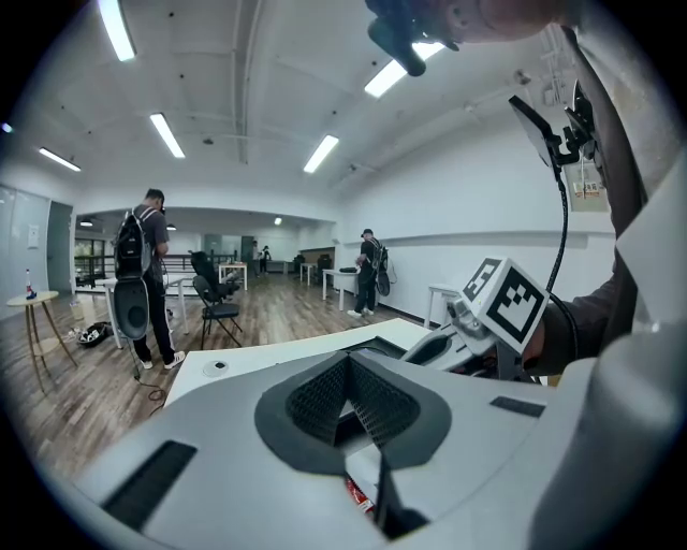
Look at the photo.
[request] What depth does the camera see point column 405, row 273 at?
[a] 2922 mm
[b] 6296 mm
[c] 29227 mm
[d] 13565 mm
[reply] a
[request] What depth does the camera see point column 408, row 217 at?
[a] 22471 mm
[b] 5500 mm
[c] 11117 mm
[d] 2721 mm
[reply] d
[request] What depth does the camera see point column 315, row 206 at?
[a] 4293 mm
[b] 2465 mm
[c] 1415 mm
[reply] a
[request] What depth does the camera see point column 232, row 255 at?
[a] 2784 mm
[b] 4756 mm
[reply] b
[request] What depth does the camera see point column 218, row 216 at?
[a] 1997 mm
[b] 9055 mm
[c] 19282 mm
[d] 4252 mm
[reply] d
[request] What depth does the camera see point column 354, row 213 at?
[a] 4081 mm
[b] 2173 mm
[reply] a
